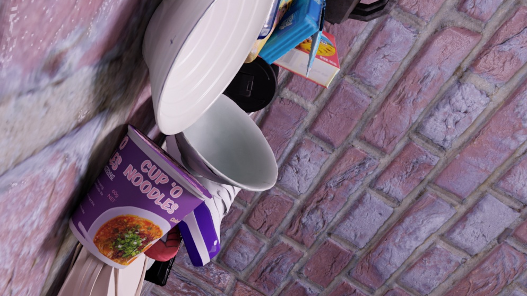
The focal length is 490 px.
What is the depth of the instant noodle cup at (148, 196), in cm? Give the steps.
Endpoints: (173, 158), (90, 253)
True size ≈ 13.6 cm
Size in the image = √((173 - 90)² + (253 - 158)²) = 126 px
Depth = focal length × true size / size in the image = 490 × 13.6 / 126 = 52.9 cm
